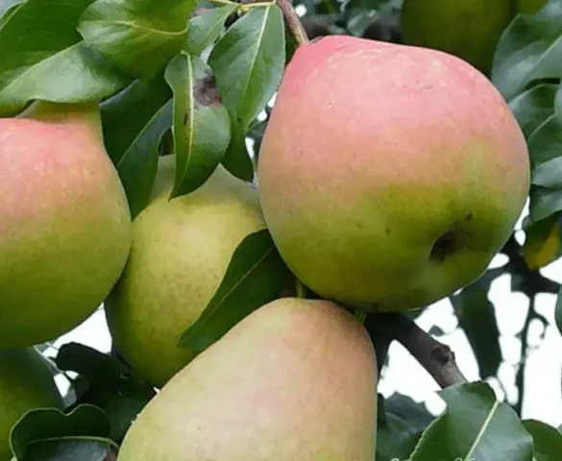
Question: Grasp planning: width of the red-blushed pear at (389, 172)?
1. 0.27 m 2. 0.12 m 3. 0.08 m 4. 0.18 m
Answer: 3. 0.08 m

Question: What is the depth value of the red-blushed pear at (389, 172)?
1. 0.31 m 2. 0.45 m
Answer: 2. 0.45 m

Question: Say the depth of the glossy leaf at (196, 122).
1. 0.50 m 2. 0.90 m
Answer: 1. 0.50 m

